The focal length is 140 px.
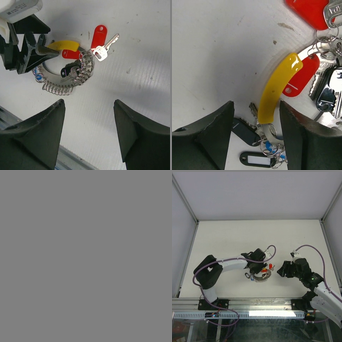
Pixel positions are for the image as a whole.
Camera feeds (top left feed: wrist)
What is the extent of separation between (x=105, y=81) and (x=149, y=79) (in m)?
0.070

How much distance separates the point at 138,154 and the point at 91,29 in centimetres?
22.1

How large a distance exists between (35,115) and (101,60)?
0.167m

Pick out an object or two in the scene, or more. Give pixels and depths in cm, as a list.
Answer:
- red-tagged key (99, 35): 23.5 cm

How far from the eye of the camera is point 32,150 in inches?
2.62

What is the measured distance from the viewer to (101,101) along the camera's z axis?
0.242 m

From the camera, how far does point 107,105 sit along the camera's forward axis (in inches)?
9.30

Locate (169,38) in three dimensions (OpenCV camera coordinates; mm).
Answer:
(116, -64, 184)

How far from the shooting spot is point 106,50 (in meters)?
0.233

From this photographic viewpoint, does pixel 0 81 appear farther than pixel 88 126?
Yes

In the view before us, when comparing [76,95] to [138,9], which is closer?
[138,9]

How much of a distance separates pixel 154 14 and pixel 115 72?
0.100 metres

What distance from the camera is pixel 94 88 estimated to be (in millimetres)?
248

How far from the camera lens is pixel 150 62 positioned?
0.648ft

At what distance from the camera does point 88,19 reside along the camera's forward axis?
249 millimetres

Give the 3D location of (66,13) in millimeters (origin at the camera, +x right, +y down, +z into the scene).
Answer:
(-36, -143, 275)

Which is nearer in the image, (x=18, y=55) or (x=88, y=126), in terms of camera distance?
(x=18, y=55)

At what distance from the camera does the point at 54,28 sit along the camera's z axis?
293 millimetres
